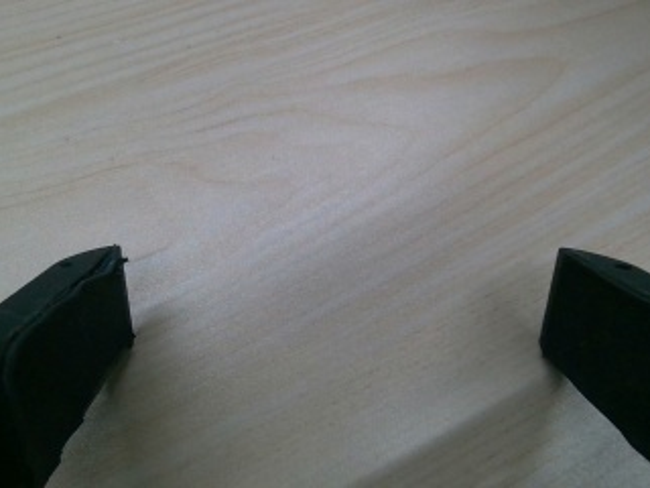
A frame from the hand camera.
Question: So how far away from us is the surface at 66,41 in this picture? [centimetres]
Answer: Somewhere near 13.6 centimetres.

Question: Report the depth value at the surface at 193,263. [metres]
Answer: Roughly 0.105 metres from the viewpoint.

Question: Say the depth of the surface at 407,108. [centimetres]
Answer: 12.9 centimetres, roughly.

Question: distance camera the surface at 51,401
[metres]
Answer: 0.064 metres from the camera.

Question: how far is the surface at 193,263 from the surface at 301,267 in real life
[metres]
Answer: approx 0.026 metres

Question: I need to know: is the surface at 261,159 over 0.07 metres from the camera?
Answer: yes

